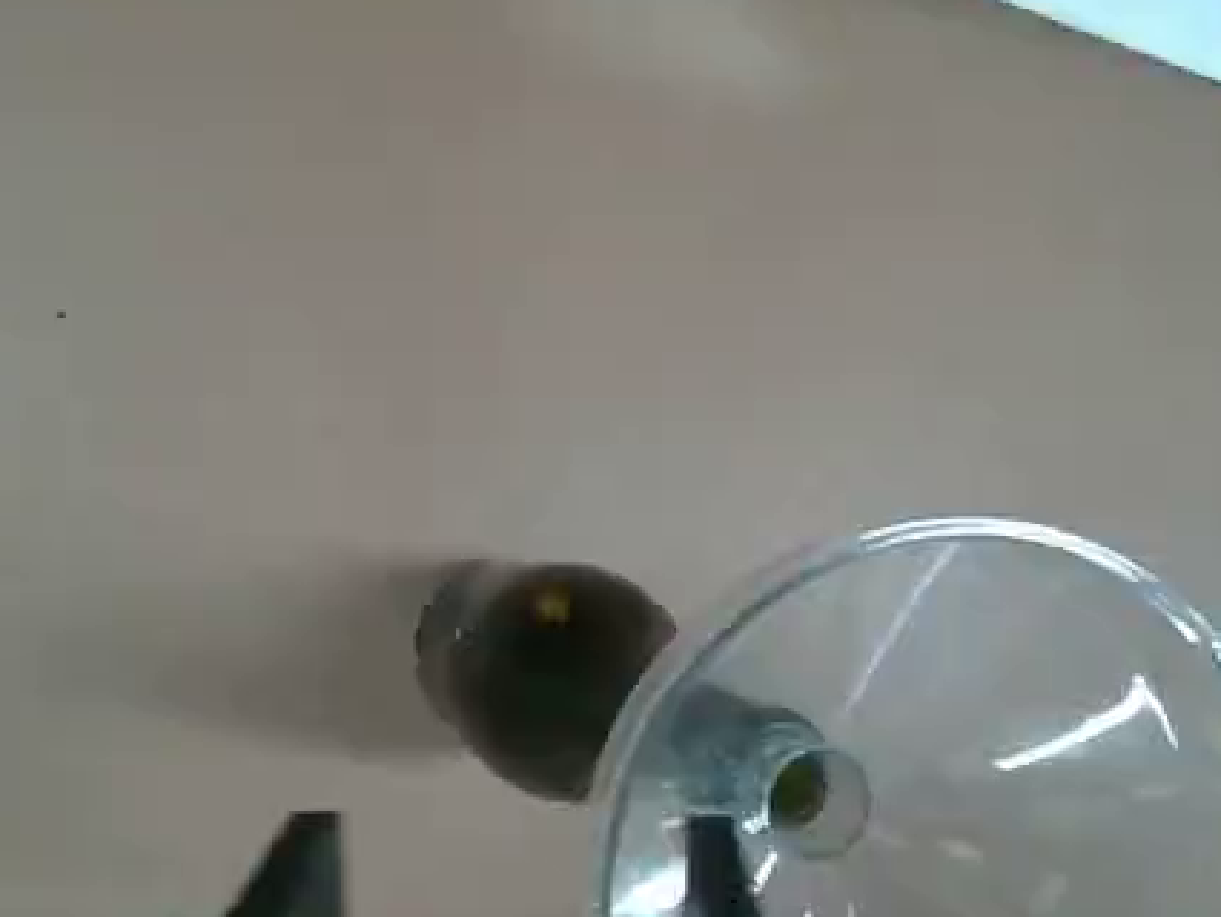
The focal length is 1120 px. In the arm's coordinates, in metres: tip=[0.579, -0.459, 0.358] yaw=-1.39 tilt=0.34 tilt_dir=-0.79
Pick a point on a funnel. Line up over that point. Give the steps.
Funnel: at (958, 795)
Going straight down, the gripper lands at: (344, 666)
Gap right in the image ≈ 0.104 m
Gap up in the image ≈ -0.004 m
Image right, in the arm's axes = (cos(yaw), sin(yaw)) = (cos(-1.39), sin(-1.39)) = (0.180, -0.984)
Image up, in the arm's axes = (-sin(yaw), cos(yaw)) = (0.984, 0.180)
Move = gap right · image right + gap up · image up = 0.104 · (0.180, -0.984) + (-0.004) · (0.984, 0.180) = (0.015, -0.103) m
Target = tip + move = (0.579, -0.459) + (0.015, -0.103) = (0.594, -0.562) m
Length of the move = √(0.015² + (-0.103)²) = 0.104 m
Lined up before moving (within 0.02 m)? 0.104 ≥ 0.02, so no
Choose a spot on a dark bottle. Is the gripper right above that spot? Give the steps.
Dark bottle: at (548, 669)
Going straight down, the gripper lands at: (344, 666)
Gap right in the image ≈ 0.055 m
Gap up in the image ≈ 0.011 m
Image right, in the arm's axes = (cos(yaw), sin(yaw)) = (cos(-1.39), sin(-1.39)) = (0.180, -0.984)
Image up, in the arm's axes = (-sin(yaw), cos(yaw)) = (0.984, 0.180)
Move = gap right · image right + gap up · image up = 0.055 · (0.180, -0.984) + 0.011 · (0.984, 0.180) = (0.021, -0.052) m
Target = tip + move = (0.579, -0.459) + (0.021, -0.052) = (0.600, -0.511) m
Length of the move = √(0.021² + (-0.052)²) = 0.056 m
Lined up (within 0.02 m)? 0.056 ≥ 0.02, so no
